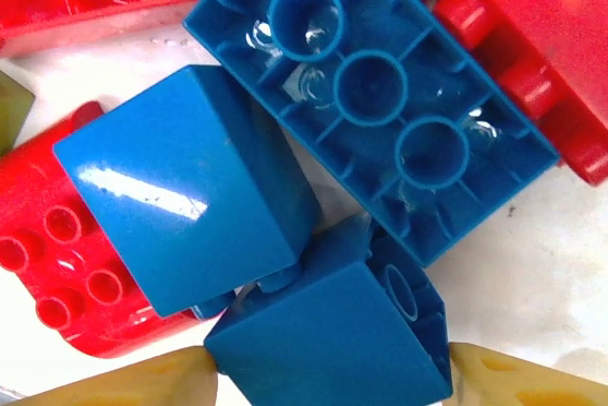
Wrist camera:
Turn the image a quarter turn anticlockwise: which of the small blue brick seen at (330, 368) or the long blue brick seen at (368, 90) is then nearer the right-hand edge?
the small blue brick
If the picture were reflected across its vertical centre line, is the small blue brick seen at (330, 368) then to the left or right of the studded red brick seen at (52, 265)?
left
